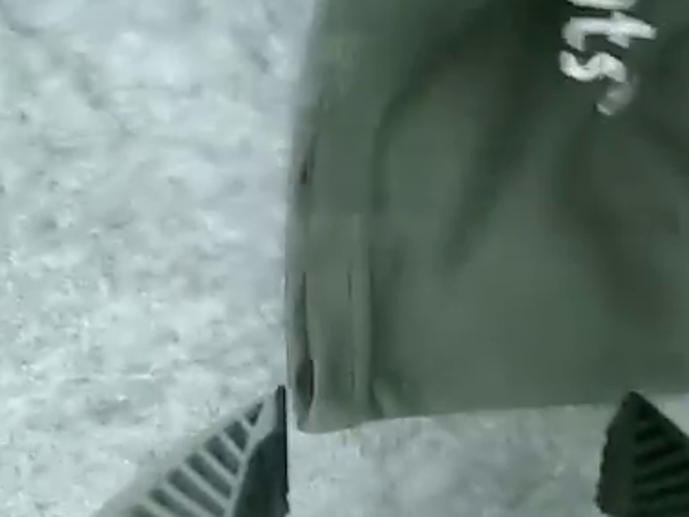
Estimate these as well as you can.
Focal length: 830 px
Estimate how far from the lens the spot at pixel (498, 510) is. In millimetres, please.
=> 233 mm from the camera.
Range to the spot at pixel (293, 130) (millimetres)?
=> Estimated at 195 mm.
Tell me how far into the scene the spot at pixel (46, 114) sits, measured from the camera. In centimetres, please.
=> 19.3 cm from the camera.
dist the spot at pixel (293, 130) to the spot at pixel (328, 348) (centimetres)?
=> About 5.3 cm apart.
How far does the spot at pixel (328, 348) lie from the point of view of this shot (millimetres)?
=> Approximately 203 mm.
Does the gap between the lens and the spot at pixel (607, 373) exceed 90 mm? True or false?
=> true
